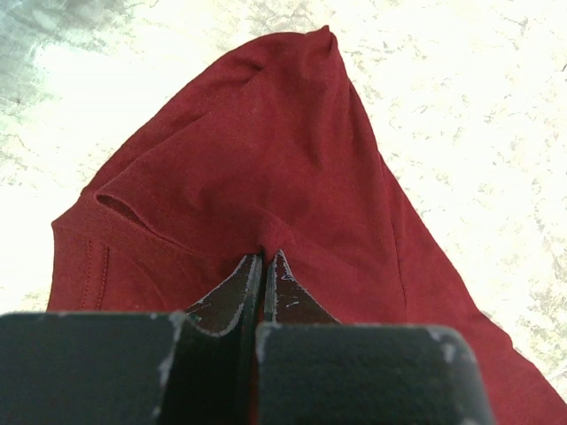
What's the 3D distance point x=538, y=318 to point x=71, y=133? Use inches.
16 inches.
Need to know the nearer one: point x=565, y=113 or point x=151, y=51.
Point x=151, y=51.
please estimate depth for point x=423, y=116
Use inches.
9 inches.
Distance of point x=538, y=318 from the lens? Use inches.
13 inches.
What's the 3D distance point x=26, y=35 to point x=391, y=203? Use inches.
9 inches.
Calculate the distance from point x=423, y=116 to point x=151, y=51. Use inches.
7 inches.
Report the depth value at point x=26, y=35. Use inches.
6 inches.
